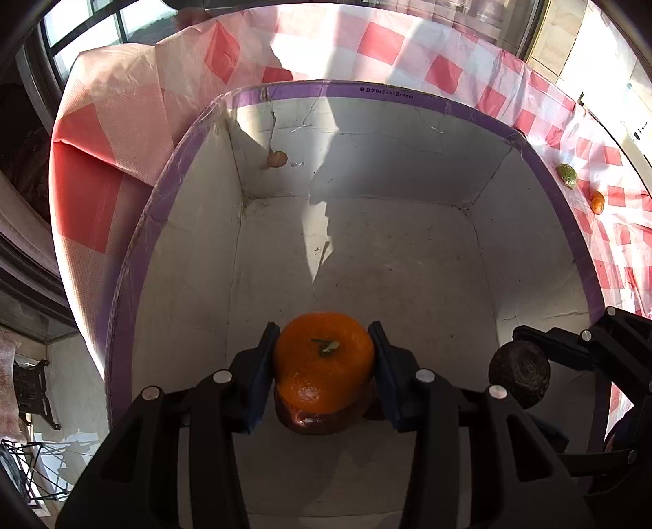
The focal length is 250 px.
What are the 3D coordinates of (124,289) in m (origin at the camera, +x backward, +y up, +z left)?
(-0.077, -0.009, 0.080)

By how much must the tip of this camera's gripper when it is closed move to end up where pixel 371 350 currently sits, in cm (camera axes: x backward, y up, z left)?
(3.4, 0.1, -1.9)

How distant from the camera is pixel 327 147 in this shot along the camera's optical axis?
0.625ft

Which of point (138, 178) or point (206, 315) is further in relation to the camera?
point (206, 315)

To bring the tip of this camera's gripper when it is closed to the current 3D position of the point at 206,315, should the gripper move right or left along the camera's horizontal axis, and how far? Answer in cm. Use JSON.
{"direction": "left", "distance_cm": 7.8}

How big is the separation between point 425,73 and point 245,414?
431 mm

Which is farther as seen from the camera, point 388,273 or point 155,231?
point 388,273

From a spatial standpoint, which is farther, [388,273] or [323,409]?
[388,273]

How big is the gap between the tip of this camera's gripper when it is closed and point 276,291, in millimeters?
81

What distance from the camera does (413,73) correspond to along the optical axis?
272 mm

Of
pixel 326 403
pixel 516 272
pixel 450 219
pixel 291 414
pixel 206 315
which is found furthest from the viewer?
pixel 450 219

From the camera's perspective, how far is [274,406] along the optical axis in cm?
16.3

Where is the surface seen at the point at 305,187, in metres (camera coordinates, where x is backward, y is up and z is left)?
(-0.227, 0.076, 0.018)

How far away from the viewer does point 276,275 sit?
0.205 m

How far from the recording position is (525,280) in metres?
0.162

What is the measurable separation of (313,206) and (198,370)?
0.171m

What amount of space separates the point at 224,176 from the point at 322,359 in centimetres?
14.9

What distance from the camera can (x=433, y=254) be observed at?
0.220 metres

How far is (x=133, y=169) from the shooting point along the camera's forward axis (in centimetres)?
8.4

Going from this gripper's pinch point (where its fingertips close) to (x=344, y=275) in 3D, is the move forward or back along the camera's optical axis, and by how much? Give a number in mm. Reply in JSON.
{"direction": "forward", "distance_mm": 78}

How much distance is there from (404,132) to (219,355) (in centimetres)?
22.4

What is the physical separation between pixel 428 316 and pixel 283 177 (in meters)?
0.176

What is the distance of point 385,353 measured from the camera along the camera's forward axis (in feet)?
0.301

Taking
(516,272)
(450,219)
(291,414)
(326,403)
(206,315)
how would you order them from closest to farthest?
(326,403) < (291,414) < (206,315) < (516,272) < (450,219)

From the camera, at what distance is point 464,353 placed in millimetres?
184

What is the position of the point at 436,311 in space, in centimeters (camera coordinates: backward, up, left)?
(-19.9, -3.8, -9.5)

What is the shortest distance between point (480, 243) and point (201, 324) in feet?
0.855
